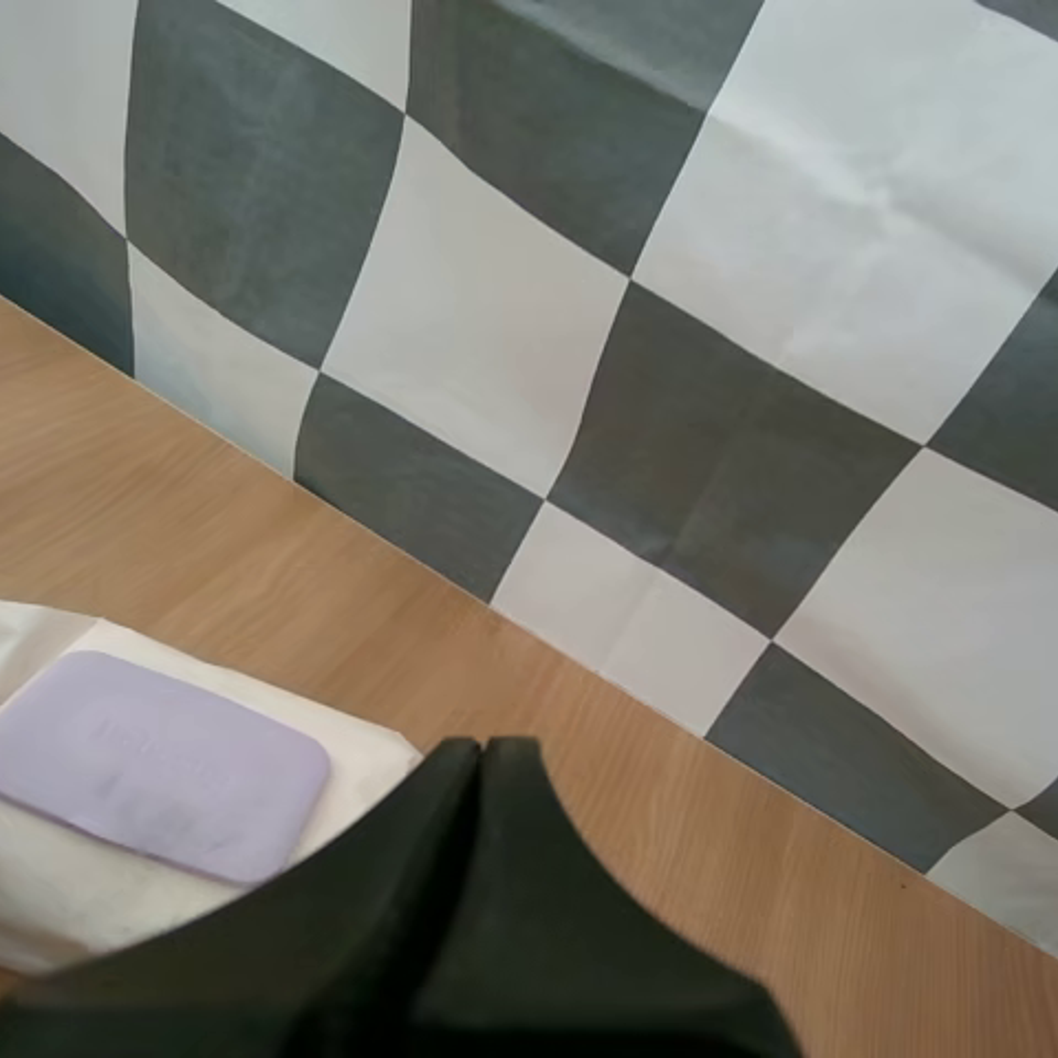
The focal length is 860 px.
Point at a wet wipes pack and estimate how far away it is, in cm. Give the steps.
Location: (120, 750)
Edges: (6, 706), (303, 824)
Span in pixels = √((303 - 6)² + (824 - 706)²) = 320 px
Actual span ≈ 11.1 cm
Distance from the camera = focal length · actual span / span in pixels = 860 · 11.1 / 320 = 29.8 cm
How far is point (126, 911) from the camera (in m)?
0.275
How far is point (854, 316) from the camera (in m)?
0.372
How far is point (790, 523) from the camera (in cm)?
44.4
